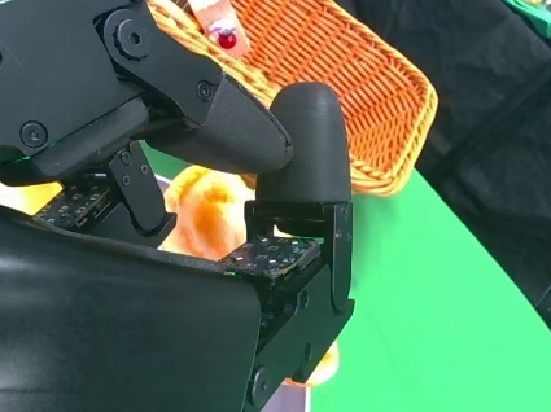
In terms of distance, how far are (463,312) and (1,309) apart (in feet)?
1.239

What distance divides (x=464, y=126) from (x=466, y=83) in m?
0.072

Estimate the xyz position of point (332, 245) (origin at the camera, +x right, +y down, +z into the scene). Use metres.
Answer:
(0.015, 0.010, 0.136)

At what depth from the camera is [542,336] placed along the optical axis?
0.427 metres

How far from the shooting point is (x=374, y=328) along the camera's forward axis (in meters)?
0.329

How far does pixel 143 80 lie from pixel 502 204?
0.834 m

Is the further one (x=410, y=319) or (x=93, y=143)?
(x=410, y=319)

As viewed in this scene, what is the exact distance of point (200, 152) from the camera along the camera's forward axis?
11.3cm

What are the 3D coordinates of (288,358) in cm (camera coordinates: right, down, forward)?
(0.3, 3.6, 12.0)

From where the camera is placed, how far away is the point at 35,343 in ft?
0.211

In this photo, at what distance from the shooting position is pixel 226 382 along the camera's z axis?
9.4 centimetres

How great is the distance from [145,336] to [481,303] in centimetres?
38.2

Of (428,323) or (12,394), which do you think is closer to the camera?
(12,394)

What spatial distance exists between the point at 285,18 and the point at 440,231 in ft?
0.755

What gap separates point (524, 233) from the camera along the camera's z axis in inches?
31.61

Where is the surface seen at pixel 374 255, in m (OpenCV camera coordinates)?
(0.072, 0.036, 0.376)

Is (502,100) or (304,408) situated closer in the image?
(304,408)

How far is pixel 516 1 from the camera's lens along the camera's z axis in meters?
0.826

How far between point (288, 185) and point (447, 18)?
2.788 ft

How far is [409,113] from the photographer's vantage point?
14.71 inches

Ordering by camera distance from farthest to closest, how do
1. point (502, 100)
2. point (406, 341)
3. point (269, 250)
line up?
point (502, 100)
point (406, 341)
point (269, 250)

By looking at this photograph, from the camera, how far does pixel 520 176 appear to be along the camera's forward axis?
0.803 meters

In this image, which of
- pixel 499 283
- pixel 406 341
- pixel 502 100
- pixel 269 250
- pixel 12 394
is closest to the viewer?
pixel 12 394
